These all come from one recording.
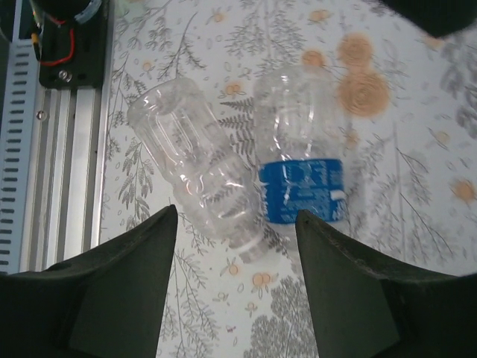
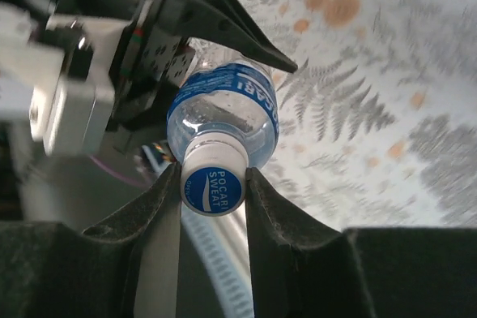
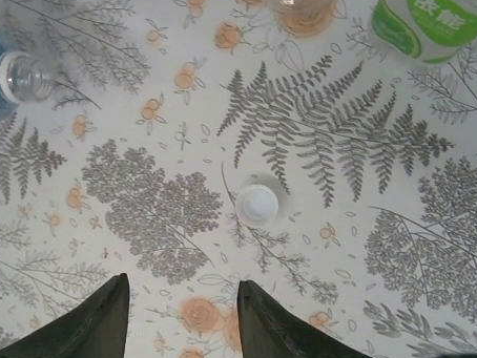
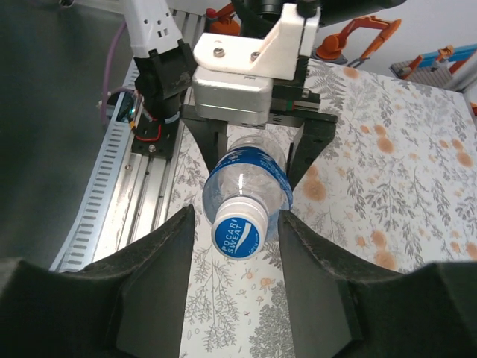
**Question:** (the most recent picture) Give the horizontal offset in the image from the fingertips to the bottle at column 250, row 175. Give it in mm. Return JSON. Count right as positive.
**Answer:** {"right_mm": 8}

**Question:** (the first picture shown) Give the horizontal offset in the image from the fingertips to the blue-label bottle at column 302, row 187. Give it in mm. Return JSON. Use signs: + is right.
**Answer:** {"right_mm": 46}

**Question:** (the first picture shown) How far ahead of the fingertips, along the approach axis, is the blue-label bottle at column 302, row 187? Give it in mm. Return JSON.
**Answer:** {"value_mm": 49}

